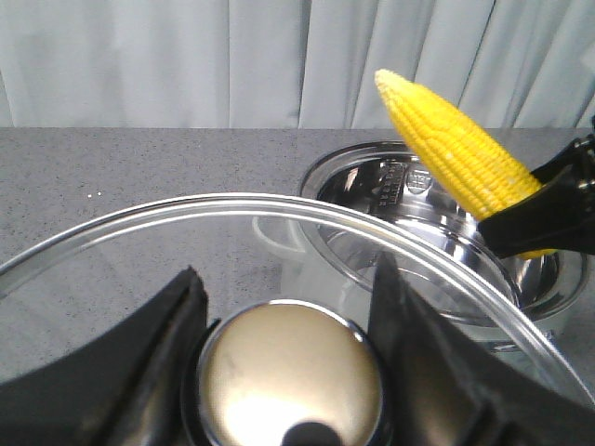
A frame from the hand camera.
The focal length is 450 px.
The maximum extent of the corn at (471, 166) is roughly 0.14 m.
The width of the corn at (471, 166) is 0.05 m.
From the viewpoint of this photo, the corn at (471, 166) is 0.32 m away.
